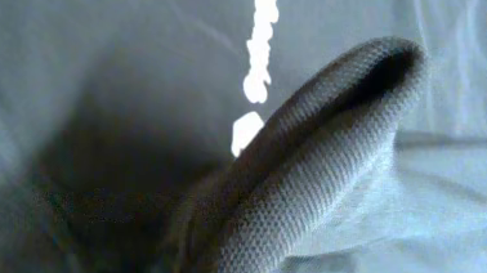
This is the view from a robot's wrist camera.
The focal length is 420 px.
Is the white logo seen at (x=258, y=65) misaligned with the gripper's pointing axis by more than 1.6 centimeters? Reply YES or NO.
=> YES
In this photo, with respect to the black garment seen at (x=4, y=93), does the white logo seen at (x=258, y=65) appear left or right?
=> right
In which vertical direction within the image would the gripper move away from the black garment seen at (x=4, y=93)?
=> down
